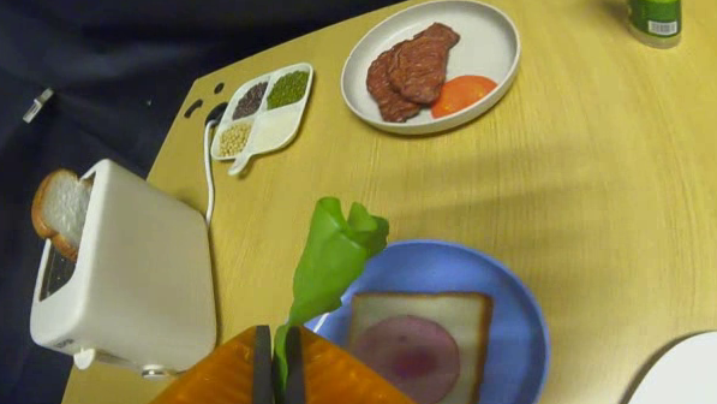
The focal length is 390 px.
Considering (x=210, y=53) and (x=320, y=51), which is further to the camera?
(x=210, y=53)

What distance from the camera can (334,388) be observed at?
0.103m

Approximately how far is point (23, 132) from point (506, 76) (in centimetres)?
103.6

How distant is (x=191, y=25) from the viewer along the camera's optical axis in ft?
2.054

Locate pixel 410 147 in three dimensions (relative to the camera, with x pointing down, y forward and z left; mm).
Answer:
(-60, 380, -51)

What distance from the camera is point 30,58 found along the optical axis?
0.663 m

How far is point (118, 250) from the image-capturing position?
29.3 centimetres

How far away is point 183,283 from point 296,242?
12.1 cm

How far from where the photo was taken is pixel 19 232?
0.696 meters

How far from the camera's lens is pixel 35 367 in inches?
26.58

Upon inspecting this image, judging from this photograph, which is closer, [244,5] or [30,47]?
[244,5]

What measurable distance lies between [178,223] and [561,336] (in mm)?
381

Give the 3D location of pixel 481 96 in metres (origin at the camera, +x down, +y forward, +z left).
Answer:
(-0.114, 0.361, -0.123)

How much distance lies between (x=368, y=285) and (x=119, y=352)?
0.738 feet

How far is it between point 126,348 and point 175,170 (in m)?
0.377

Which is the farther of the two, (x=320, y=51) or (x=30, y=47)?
(x=30, y=47)

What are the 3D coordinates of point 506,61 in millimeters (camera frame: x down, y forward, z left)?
(-161, 368, -160)

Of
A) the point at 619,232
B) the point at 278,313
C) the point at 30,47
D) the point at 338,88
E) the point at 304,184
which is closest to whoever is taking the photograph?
the point at 619,232

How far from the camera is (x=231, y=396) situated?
0.306 ft

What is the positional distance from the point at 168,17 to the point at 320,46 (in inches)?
12.72

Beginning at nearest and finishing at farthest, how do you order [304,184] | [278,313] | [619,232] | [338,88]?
[619,232] < [278,313] < [304,184] < [338,88]

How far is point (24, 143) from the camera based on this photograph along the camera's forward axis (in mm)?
710

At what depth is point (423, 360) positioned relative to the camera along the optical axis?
24.7 centimetres
